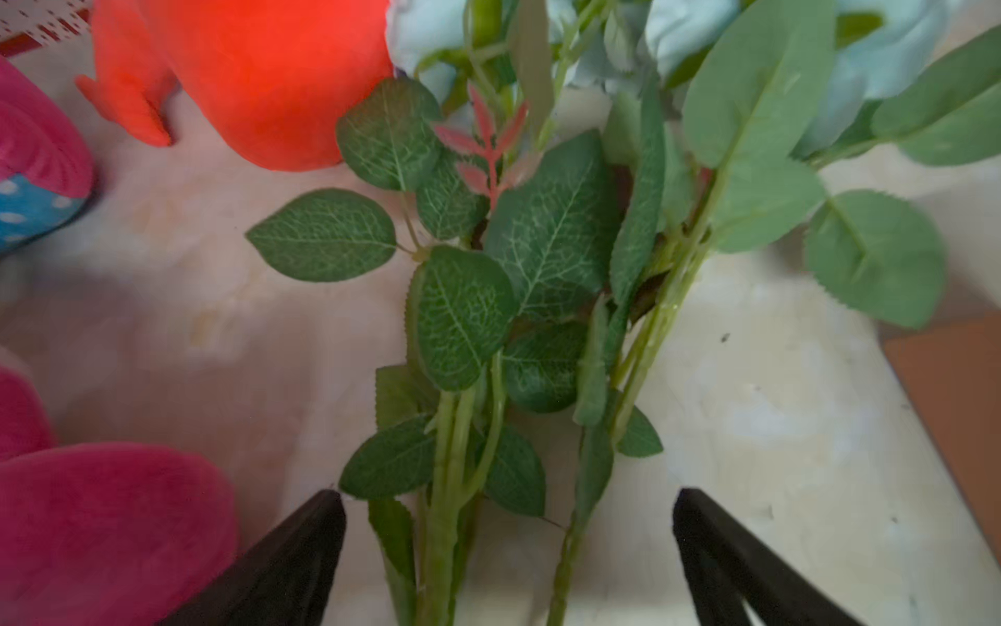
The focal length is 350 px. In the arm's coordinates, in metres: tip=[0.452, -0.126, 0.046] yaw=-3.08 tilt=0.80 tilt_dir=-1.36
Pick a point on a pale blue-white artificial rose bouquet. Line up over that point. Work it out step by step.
Pale blue-white artificial rose bouquet: at (558, 257)
Spot straight below the gripper: (511, 503)
Offset right in the picture: about 0.017 m
Offset up in the picture: about 0.060 m
Picture right, in the arm's axes = (cos(yaw), sin(yaw)) = (cos(-3.08), sin(-3.08)) = (-0.998, -0.062)
Picture up, in the arm's axes = (-sin(yaw), cos(yaw)) = (0.062, -0.998)
Move = offset right * picture right + offset up * picture up = 0.017 * (-0.998, -0.062) + 0.060 * (0.062, -0.998) = (-0.013, -0.061) m
Target = tip + move = (0.452, -0.126) + (-0.013, -0.061) = (0.439, -0.187) m
Length of the move = sqrt((-0.013)^2 + (-0.061)^2) = 0.062 m
Already lined up (within 0.02 m)? 0.062 >= 0.02, so no
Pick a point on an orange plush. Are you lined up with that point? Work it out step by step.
Orange plush: at (272, 63)
Spot straight below the gripper: (511, 503)
Offset right in the picture: about -0.079 m
Offset up in the picture: about 0.134 m
Picture right, in the arm's axes = (cos(yaw), sin(yaw)) = (cos(-3.08), sin(-3.08)) = (-0.998, -0.062)
Picture up, in the arm's axes = (-sin(yaw), cos(yaw)) = (0.062, -0.998)
Move = offset right * picture right + offset up * picture up = -0.079 * (-0.998, -0.062) + 0.134 * (0.062, -0.998) = (0.087, -0.129) m
Target = tip + move = (0.452, -0.126) + (0.087, -0.129) = (0.539, -0.255) m
Length of the move = sqrt(0.087^2 + (-0.129)^2) = 0.156 m
Lined up (within 0.02 m)? 0.156 >= 0.02, so no
